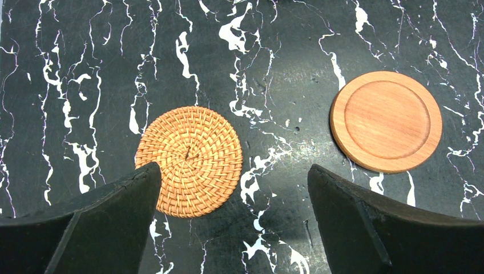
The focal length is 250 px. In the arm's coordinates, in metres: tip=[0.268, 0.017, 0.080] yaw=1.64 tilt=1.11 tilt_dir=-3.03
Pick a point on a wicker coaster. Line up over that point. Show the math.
Wicker coaster: pixel (189, 142)
Where the gripper would land: (240, 177)
Gap right in the image ≈ -0.046 m
Gap up in the image ≈ 0.030 m
Image right, in the arm's axes = (cos(yaw), sin(yaw)) = (cos(1.64), sin(1.64)) = (-0.069, 0.998)
Image up, in the arm's axes = (-sin(yaw), cos(yaw)) = (-0.998, -0.069)
Move = gap right × image right + gap up × image up = -0.046 × (-0.069, 0.998) + 0.030 × (-0.998, -0.069) = (-0.027, -0.048) m
New position = tip + move = (0.268, 0.017) + (-0.027, -0.048) = (0.241, -0.031) m
Length of the move = √((-0.027)² + (-0.048)²) = 0.055 m
Lined up before moving (within 0.02 m)? 0.055 ≥ 0.02, so no
